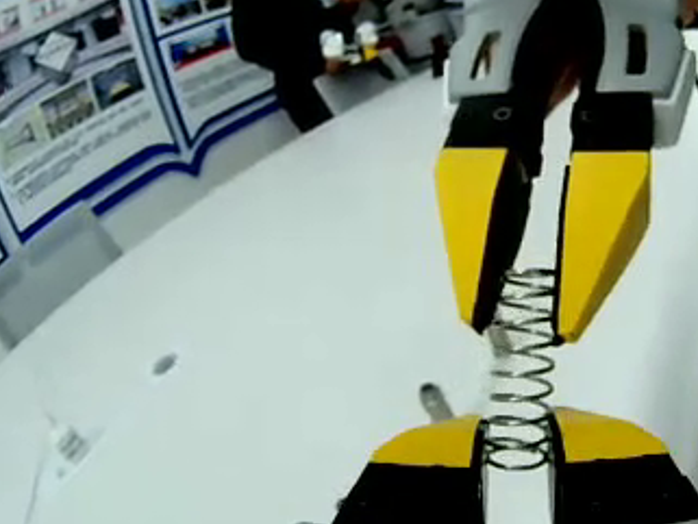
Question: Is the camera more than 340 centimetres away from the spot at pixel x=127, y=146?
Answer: no

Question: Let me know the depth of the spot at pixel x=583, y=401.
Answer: 28.2 centimetres

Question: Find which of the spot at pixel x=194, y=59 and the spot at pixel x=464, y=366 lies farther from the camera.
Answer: the spot at pixel x=194, y=59

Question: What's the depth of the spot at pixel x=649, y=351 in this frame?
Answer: 28.5 centimetres

